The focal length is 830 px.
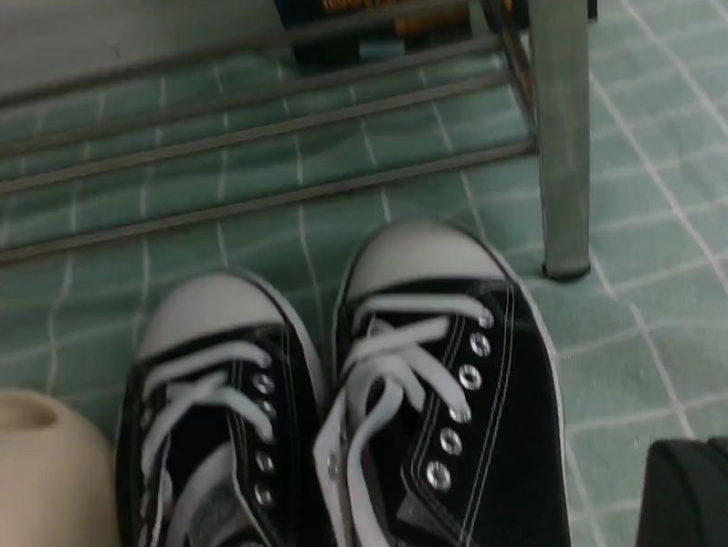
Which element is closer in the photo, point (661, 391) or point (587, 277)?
point (661, 391)

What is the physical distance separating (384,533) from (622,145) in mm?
287

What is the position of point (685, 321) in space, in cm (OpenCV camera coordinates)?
(14.3, 2.1, 36.7)

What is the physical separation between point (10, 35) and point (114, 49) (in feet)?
0.226

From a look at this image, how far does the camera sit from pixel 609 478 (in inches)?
12.74

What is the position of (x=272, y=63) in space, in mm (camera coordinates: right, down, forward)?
(-63, -144, 578)

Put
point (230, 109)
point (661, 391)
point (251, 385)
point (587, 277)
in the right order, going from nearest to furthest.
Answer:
point (251, 385)
point (661, 391)
point (587, 277)
point (230, 109)

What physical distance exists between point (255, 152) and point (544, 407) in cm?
28.8

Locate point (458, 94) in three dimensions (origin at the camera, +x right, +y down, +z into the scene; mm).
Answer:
(56, -106, 495)

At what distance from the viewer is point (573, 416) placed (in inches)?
13.63

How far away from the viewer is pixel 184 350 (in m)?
0.328

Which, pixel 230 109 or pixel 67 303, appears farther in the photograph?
pixel 230 109

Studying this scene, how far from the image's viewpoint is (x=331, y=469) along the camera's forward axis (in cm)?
26.9

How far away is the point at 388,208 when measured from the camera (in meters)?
0.461

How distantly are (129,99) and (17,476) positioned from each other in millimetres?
330

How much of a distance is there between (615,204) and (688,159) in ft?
0.165

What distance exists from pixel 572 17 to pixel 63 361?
11.82 inches

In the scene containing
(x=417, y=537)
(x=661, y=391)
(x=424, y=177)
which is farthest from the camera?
(x=424, y=177)

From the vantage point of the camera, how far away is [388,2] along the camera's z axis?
1.733ft

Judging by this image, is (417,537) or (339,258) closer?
(417,537)

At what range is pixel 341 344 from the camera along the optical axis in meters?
0.344

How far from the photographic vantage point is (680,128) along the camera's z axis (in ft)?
1.501

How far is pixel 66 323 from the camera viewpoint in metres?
0.454
